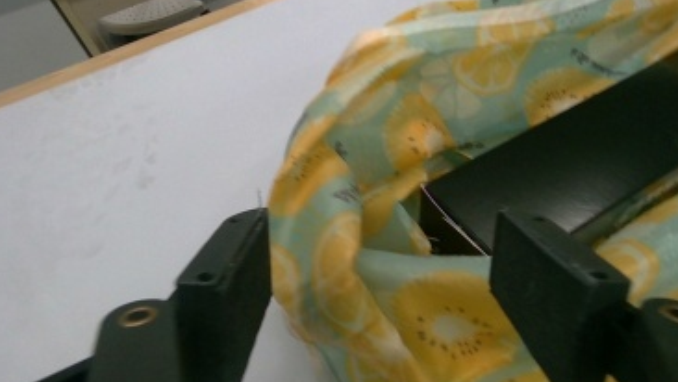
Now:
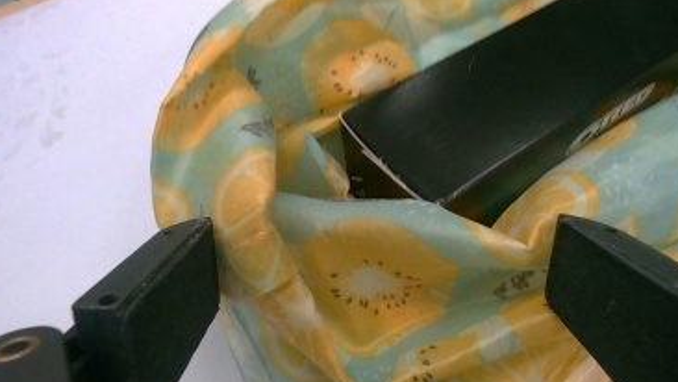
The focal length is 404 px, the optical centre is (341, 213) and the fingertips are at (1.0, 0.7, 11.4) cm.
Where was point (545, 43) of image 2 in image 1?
[595, 131]
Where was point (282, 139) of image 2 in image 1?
[367, 202]
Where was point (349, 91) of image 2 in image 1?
[424, 153]
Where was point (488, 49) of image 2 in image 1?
[545, 133]
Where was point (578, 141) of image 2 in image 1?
[629, 217]
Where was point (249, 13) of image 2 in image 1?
[340, 103]
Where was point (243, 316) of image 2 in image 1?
[331, 360]
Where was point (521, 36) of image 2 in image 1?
[574, 123]
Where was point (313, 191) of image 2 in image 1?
[399, 249]
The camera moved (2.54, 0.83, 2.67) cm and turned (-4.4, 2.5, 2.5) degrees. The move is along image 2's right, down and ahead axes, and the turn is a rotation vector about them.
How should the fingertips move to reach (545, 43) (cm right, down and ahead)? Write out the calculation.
Match in image 1: (595, 131)
Lens distortion: small
With the camera's turn undone = (595, 131) rotated by (4.4, -2.5, -2.5) degrees = (571, 90)
Disparity in y = 90 - 43 = 47 px
Pixels from centre = 90 - 213 = -123 px
Depth = (focal length * move down - pixels from centre * move ahead) / disparity = (404 * 0.83 - (-123) * 2.67) / 47 = (335.32 - (-328.41)) / 47 = 663.73 / 47 = 14.1 cm
Right of the camera = (x - centre x) * depth / focal length = (545 - 341) * 14.1 / 404 = 7.1 cm
Down from the camera = (y - centre y) * depth / focal length = (43 - 213) * 14.1 / 404 = -5.9 cm
Offset = (right, down, depth) - fingertips = (7.1, -5.9, 14.1) - (1.0, 0.7, 11.4) = (6.1, -6.6, 2.7) cm
Would the fingertips close on that exact spot? no
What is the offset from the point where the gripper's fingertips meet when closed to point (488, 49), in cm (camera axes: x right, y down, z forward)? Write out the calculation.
Match in image 1: (545, 133)
Lens distortion: small
With the camera's turn undone = (545, 133) rotated by (4.4, -2.5, -2.5) degrees = (523, 94)
Disparity in y = 94 - 49 = 45 px
Pixels from centre = 94 - 213 = -119 px
Depth = (focal length * move down - pixels from centre * move ahead) / disparity = (404 * 0.83 - (-119) * 2.67) / 45 = (335.32 - (-317.73)) / 45 = 653.05 / 45 = 14.5 cm
Right of the camera = (x - centre x) * depth / focal length = (488 - 341) * 14.5 / 404 = 5.3 cm
Down from the camera = (y - centre y) * depth / focal length = (49 - 213) * 14.5 / 404 = -5.9 cm
Offset = (right, down, depth) - fingertips = (5.3, -5.9, 14.5) - (1.0, 0.7, 11.4) = (4.3, -6.6, 3.1) cm
Would the fingertips close on that exact spot? no
